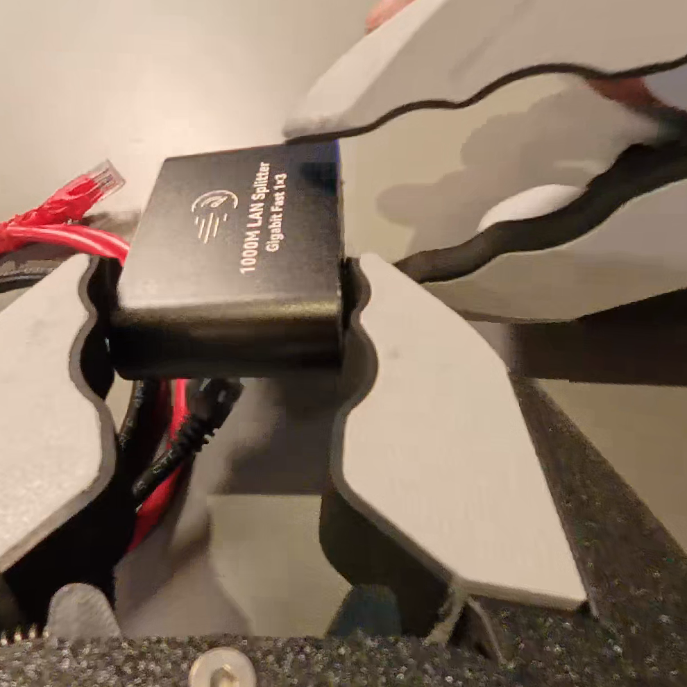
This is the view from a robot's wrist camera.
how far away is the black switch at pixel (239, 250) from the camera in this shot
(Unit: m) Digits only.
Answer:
0.123
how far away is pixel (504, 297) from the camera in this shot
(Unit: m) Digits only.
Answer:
0.150
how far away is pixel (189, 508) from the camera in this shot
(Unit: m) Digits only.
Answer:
0.163
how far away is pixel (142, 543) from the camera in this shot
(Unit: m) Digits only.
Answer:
0.159
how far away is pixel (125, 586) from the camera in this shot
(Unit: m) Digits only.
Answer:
0.155
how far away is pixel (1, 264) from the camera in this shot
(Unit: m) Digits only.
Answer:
0.207
